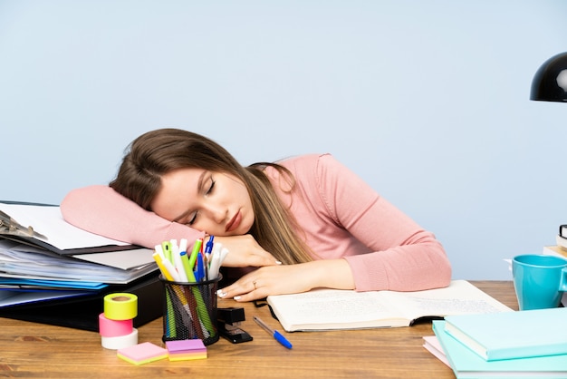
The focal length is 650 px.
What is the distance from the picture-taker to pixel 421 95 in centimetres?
242

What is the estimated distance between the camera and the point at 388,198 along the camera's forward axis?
2.47 meters

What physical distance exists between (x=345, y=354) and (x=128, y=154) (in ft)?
2.64

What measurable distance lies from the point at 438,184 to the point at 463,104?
0.31m

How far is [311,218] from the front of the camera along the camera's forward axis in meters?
1.58

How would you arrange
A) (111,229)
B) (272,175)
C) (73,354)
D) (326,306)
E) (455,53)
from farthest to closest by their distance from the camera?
(455,53)
(272,175)
(111,229)
(326,306)
(73,354)

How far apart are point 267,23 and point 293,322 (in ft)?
5.41

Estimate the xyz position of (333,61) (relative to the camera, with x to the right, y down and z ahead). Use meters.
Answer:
(0.19, -0.48, 2.41)

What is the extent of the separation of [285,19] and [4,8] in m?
1.06

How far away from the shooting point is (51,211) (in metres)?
1.35

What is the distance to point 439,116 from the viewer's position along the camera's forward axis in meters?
2.43

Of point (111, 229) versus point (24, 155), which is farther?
point (24, 155)

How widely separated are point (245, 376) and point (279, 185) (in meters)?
0.81

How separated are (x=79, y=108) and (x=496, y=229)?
1.67m

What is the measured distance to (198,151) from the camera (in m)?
1.39

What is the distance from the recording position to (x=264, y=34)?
240 centimetres

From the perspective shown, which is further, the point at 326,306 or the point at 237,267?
the point at 237,267

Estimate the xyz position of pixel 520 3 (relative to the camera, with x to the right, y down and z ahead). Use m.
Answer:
(0.87, -0.68, 2.38)

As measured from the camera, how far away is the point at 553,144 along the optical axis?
8.04 feet

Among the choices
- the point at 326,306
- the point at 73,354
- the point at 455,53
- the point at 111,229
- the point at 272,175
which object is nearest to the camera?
the point at 73,354

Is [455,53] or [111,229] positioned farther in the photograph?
[455,53]

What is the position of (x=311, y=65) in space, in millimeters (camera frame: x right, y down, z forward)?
(103, -462, 2410)

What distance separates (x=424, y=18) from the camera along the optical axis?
2381mm
